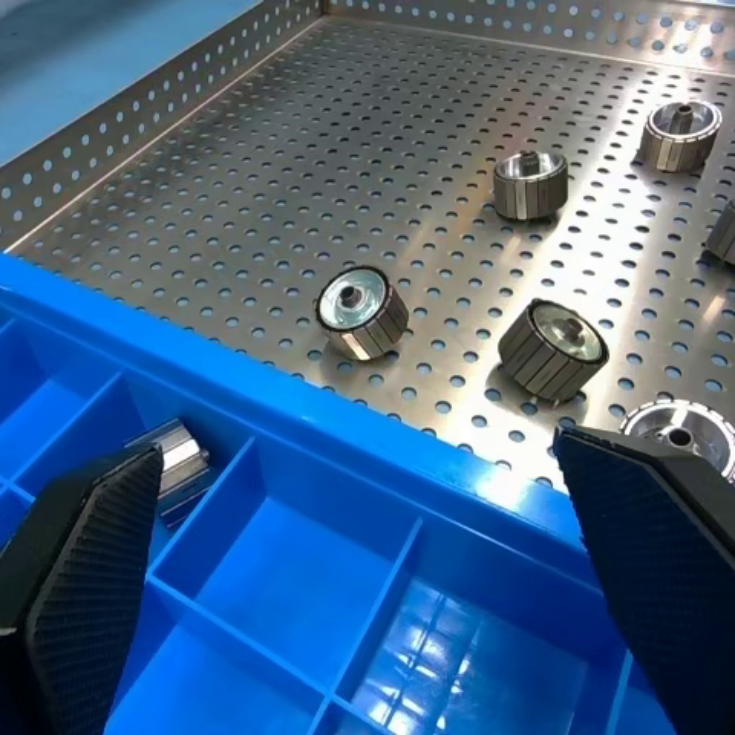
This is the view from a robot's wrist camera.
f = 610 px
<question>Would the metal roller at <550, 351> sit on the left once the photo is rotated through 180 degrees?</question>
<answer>Yes.</answer>
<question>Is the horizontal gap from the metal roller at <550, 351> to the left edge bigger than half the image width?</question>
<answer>Yes.</answer>
